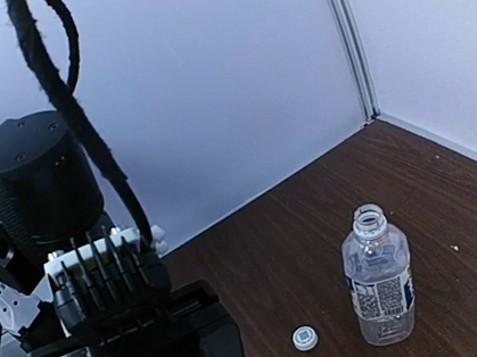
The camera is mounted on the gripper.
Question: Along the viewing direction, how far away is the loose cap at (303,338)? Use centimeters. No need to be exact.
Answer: approximately 46 cm

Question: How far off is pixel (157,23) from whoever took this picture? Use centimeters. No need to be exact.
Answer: approximately 61 cm

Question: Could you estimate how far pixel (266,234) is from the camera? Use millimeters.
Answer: approximately 657 mm

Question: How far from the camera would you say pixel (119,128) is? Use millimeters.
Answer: approximately 644 mm

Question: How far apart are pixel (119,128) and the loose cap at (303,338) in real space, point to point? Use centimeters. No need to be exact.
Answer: approximately 45 cm

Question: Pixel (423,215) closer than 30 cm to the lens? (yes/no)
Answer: no

